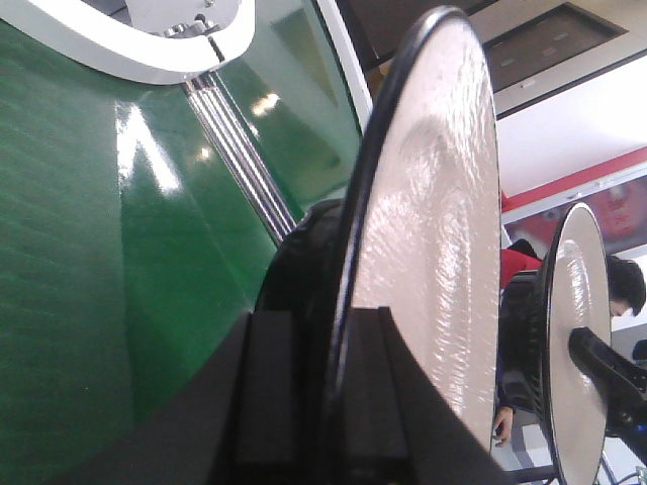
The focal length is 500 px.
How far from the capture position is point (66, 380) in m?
0.328

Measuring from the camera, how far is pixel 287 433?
3.15 inches

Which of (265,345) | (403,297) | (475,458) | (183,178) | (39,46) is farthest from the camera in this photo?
(183,178)

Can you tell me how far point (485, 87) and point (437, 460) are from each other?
0.555 ft

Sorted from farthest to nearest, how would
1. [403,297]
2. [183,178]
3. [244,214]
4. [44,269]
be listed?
[244,214], [183,178], [44,269], [403,297]

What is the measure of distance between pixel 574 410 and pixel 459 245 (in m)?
0.246

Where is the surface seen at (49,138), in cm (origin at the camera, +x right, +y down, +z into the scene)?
(-20.8, -6.5, 39.4)

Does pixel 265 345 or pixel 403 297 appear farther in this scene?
pixel 403 297

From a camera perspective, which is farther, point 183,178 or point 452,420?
point 183,178

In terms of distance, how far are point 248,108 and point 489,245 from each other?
0.567m

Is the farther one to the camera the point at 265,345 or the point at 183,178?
the point at 183,178

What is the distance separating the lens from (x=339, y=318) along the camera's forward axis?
0.094m

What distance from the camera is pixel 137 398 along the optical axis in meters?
0.370

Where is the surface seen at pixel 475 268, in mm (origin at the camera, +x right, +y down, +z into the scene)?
(78, 23, 242)

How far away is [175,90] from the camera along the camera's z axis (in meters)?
0.593

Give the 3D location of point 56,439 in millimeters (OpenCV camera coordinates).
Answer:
(-158, 133, 308)

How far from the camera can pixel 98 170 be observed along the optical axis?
42.9 cm

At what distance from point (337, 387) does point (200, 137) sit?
0.549 m

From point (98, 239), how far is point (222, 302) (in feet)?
0.483

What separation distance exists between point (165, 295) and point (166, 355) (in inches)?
2.09

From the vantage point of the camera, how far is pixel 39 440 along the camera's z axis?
0.979ft

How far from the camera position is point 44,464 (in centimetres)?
29.4

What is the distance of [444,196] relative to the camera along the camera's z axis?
0.211m
